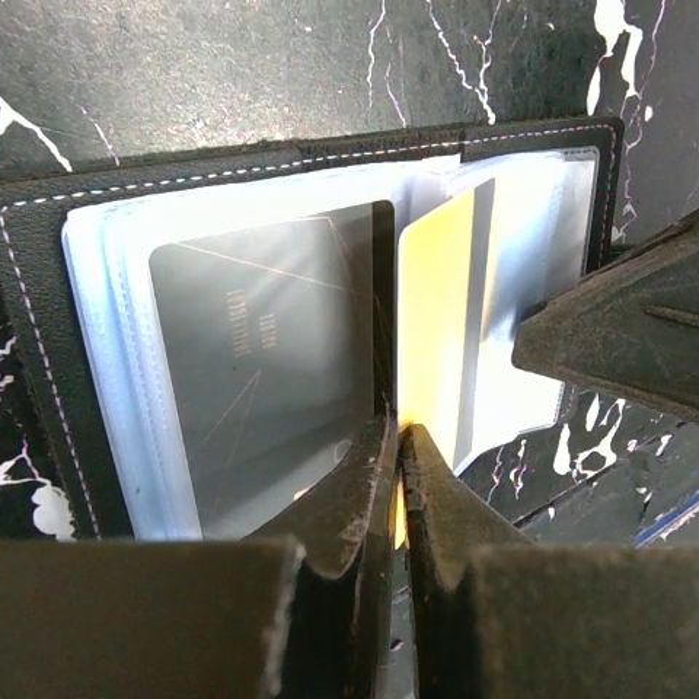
Would shifting the yellow card at [437, 312] a little to the left in the picture bring it closer to the grey card at [262, 364] there?
yes

Of the yellow card at [437, 312] and the grey card at [262, 364], how many sit further left in the photo than the grey card at [262, 364]: one or none?
none

